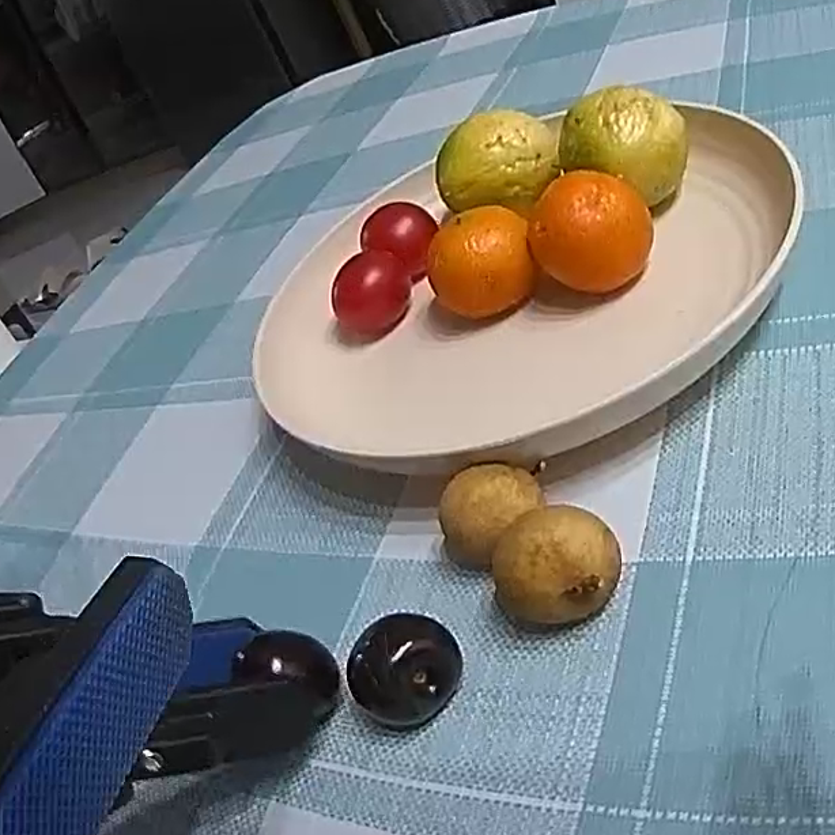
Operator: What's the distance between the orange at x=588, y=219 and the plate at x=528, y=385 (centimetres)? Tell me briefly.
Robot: Roughly 5.5 centimetres in a straight line.
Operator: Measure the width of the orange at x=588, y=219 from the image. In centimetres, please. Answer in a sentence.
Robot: I'd put it at 3.9 centimetres.
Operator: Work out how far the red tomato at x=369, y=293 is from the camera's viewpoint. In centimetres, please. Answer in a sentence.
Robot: It's about 29.7 centimetres away.
